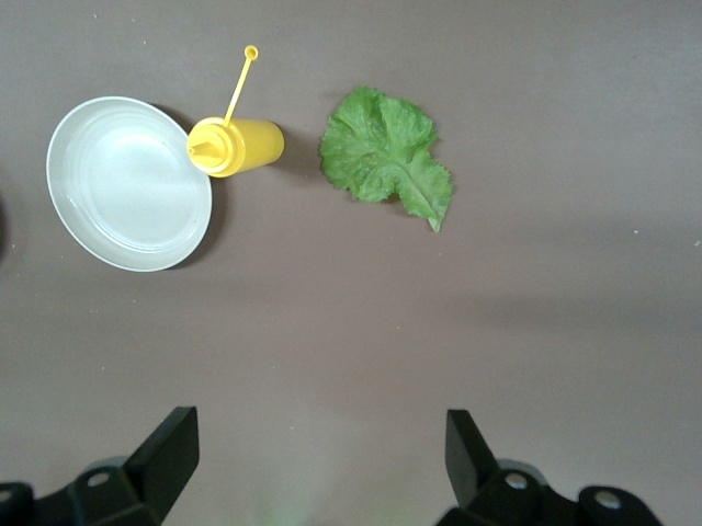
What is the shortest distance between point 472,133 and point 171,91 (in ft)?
1.085

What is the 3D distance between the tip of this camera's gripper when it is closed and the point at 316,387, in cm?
41.2

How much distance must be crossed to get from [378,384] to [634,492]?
367mm

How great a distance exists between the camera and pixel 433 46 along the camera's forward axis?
42.4 cm

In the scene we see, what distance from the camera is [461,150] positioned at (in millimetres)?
451

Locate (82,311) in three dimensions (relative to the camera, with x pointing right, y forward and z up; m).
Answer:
(-0.366, 0.569, -0.064)

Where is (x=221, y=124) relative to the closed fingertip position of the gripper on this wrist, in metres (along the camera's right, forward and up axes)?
(-0.094, 0.171, 0.171)

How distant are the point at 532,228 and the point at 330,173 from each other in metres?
0.230

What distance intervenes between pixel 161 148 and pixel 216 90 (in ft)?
0.301

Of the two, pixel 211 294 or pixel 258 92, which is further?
pixel 211 294

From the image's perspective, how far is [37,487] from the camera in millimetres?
679

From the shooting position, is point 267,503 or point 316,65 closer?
point 316,65

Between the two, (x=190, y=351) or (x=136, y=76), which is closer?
(x=136, y=76)

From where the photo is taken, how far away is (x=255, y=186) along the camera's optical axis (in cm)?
48.8

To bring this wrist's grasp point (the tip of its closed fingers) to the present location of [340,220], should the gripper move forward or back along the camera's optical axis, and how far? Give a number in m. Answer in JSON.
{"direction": "forward", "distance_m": 0.325}

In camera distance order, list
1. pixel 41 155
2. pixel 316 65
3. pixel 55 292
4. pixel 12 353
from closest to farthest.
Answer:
pixel 316 65, pixel 41 155, pixel 55 292, pixel 12 353

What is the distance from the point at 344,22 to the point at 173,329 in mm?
424

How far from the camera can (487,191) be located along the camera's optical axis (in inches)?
18.12

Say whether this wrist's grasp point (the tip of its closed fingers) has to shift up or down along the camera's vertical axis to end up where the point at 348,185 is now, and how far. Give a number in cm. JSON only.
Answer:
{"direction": "up", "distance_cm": 14.7}

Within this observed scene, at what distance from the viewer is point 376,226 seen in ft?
1.594

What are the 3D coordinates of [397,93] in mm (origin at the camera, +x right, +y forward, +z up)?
(46, 441, 179)

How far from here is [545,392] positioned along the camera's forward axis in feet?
1.722

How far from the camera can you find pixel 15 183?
52.3cm

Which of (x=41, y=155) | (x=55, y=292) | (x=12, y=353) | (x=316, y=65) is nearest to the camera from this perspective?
(x=316, y=65)

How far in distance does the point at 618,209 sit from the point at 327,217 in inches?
12.41

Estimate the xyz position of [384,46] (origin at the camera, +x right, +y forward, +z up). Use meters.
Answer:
(0.031, 0.429, 0.222)

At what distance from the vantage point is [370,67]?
436 millimetres
